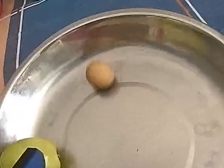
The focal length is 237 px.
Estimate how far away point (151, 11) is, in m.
0.205
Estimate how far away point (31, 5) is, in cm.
28.5
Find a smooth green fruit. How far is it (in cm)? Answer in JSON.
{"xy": [50, 157], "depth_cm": 16.2}
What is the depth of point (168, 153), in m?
0.176
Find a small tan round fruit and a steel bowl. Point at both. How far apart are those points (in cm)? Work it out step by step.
Small tan round fruit: at (100, 75), depth: about 19.7 cm
Steel bowl: at (218, 38), depth: about 18.0 cm
Difference across the image: about 10.1 cm
Depth difference = 19.7 - 18.0 = 1.7 cm
Total distance = sqrt(difference across the image^2 + depth difference^2) = sqrt(10.1^2 + 1.7^2) = 10.2 cm
